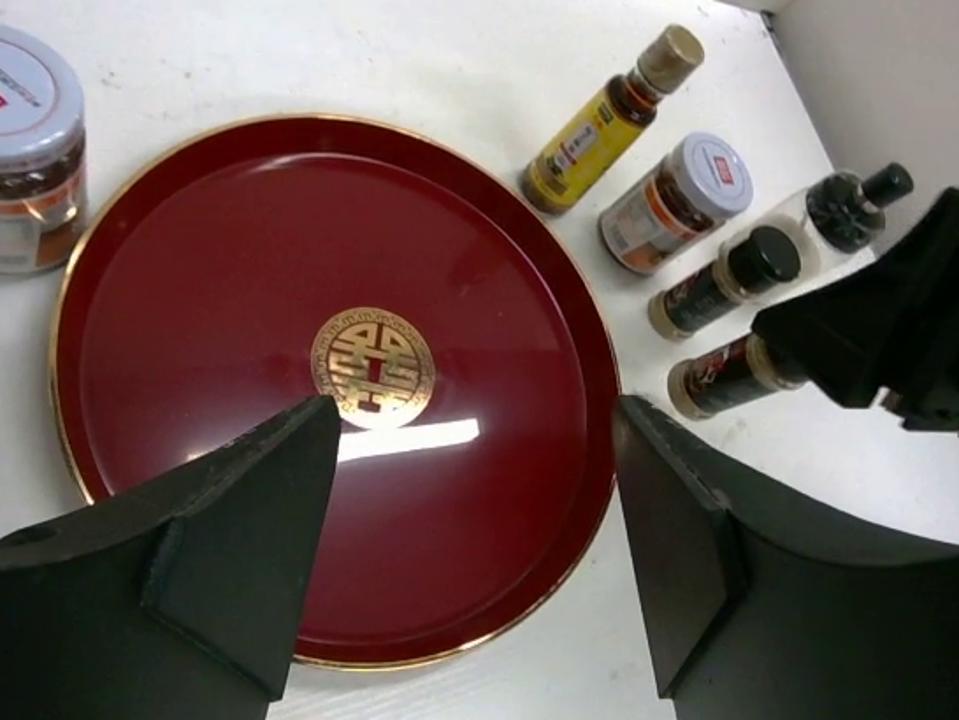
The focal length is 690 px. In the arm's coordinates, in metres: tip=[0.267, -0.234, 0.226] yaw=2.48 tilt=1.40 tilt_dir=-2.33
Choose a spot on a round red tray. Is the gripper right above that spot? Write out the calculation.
Round red tray: pixel (287, 259)
Where the gripper would land: (263, 563)
Error right in the image ≈ -0.013 m (as if seen from straight overhead; perspective puts the point's pixel right of the landing spot)
Error up in the image ≈ 0.160 m
Image right, in the arm's axes = (cos(yaw), sin(yaw)) = (cos(2.48), sin(2.48)) = (-0.789, 0.614)
Image up, in the arm's axes = (-sin(yaw), cos(yaw)) = (-0.614, -0.789)
Move = error right × image right + error up × image up = -0.013 × (-0.789, 0.614) + 0.160 × (-0.614, -0.789) = (-0.088, -0.134) m
Target = tip + move = (0.267, -0.234) + (-0.088, -0.134) = (0.179, -0.368) m
Distance to move = √((-0.088)² + (-0.134)²) = 0.160 m
Lined up (within 0.02 m)? 0.160 ≥ 0.02, so no
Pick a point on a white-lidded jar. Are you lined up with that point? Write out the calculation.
White-lidded jar: pixel (13, 92)
Where the gripper would land: (263, 563)
Error right in the image ≈ -0.133 m
Error up in the image ≈ 0.142 m
Image right, in the arm's axes = (cos(yaw), sin(yaw)) = (cos(2.48), sin(2.48)) = (-0.789, 0.614)
Image up, in the arm's axes = (-sin(yaw), cos(yaw)) = (-0.614, -0.789)
Move = error right × image right + error up × image up = -0.133 × (-0.789, 0.614) + 0.142 × (-0.614, -0.789) = (0.018, -0.194) m
Target = tip + move = (0.267, -0.234) + (0.018, -0.194) = (0.285, -0.428) m
Distance to move = √(0.018² + (-0.194)²) = 0.195 m
Lined up (within 0.02 m)? 0.195 ≥ 0.02, so no
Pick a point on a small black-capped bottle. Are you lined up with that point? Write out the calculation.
Small black-capped bottle: pixel (763, 262)
Where the gripper would land: (263, 563)
Error right in the image ≈ 0.247 m
Error up in the image ≈ 0.179 m
Image right, in the arm's axes = (cos(yaw), sin(yaw)) = (cos(2.48), sin(2.48)) = (-0.789, 0.614)
Image up, in the arm's axes = (-sin(yaw), cos(yaw)) = (-0.614, -0.789)
Move = error right × image right + error up × image up = 0.247 × (-0.789, 0.614) + 0.179 × (-0.614, -0.789) = (-0.305, 0.010) m
Target = tip + move = (0.267, -0.234) + (-0.305, 0.010) = (-0.038, -0.224) m
Distance to move = √((-0.305)² + 0.010²) = 0.305 m
Lined up (within 0.02 m)? 0.305 ≥ 0.02, so no
